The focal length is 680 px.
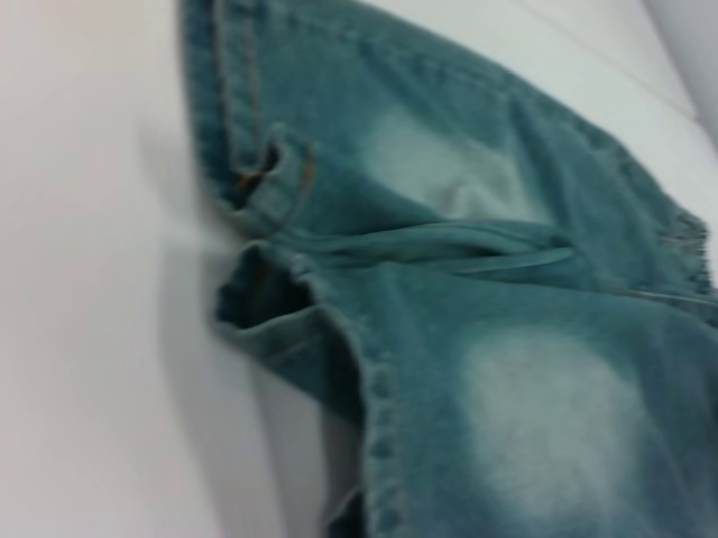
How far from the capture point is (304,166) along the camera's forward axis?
0.24 meters

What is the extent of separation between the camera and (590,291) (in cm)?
38.7

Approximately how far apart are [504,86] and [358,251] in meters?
0.25

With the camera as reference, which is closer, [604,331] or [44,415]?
[44,415]

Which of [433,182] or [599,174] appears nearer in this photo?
[433,182]

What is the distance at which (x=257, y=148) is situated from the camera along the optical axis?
273mm

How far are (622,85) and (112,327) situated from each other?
658mm

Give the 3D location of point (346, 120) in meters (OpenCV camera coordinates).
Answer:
(-0.003, -0.073, 0.328)

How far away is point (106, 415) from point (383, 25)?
278 mm

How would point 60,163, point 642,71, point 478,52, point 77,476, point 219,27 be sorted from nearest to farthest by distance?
point 77,476
point 60,163
point 219,27
point 478,52
point 642,71

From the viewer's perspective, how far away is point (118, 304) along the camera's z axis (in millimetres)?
205

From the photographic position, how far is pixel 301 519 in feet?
0.71

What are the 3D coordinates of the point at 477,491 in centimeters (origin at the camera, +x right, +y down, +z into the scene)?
(4.8, 8.4, 26.4)

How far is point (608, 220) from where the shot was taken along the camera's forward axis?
48.2 centimetres

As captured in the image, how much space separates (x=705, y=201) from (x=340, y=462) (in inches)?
25.61

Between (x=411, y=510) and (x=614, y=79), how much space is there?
0.60 m

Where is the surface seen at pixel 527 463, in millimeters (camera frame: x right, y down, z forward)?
(76, 83, 299)

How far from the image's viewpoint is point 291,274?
0.23 m

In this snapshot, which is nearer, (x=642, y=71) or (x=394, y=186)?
(x=394, y=186)

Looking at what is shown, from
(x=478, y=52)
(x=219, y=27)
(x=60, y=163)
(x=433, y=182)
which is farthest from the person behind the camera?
(x=478, y=52)

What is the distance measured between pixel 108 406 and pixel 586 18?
70.0 cm

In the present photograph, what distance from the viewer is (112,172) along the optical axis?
0.22m

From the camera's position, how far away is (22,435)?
17.1cm
